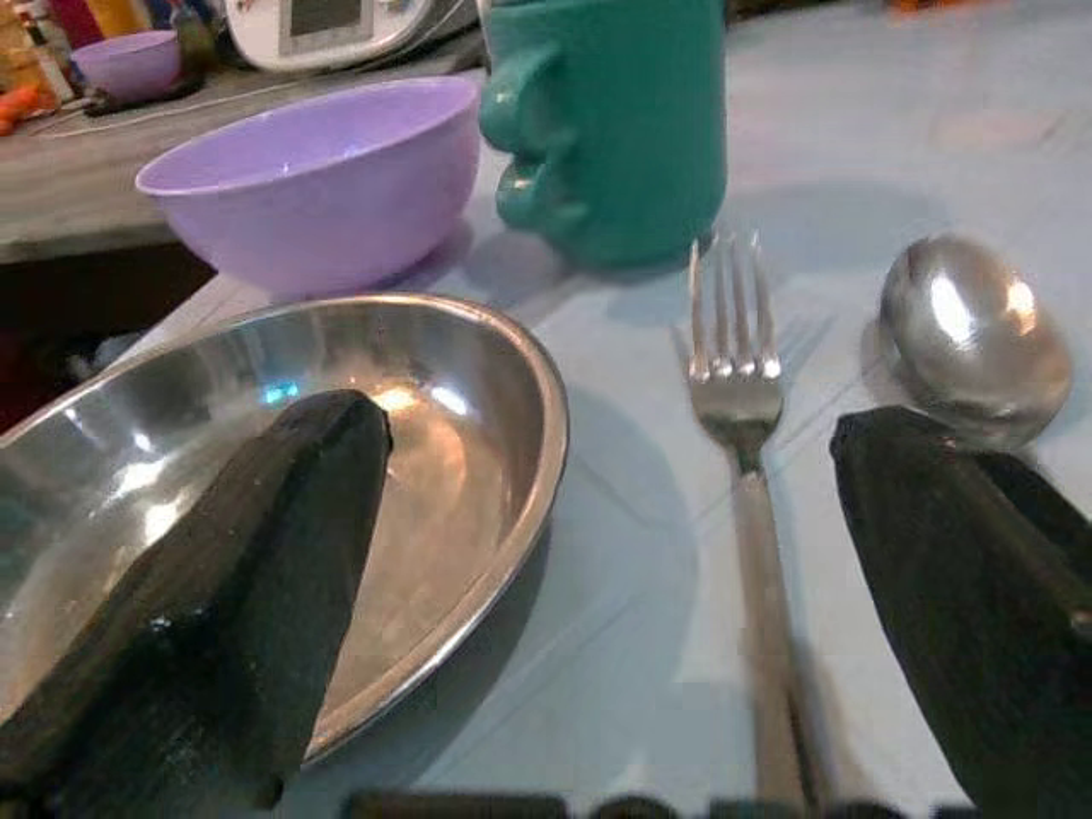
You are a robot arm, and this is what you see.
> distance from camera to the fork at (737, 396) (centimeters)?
17.7 cm
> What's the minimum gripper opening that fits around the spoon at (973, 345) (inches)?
1.4 in
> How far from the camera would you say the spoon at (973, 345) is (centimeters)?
16.0 cm
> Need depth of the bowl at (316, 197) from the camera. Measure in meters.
0.232 m
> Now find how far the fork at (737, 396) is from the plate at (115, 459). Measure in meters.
0.175 m
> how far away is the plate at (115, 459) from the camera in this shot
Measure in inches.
7.8 in
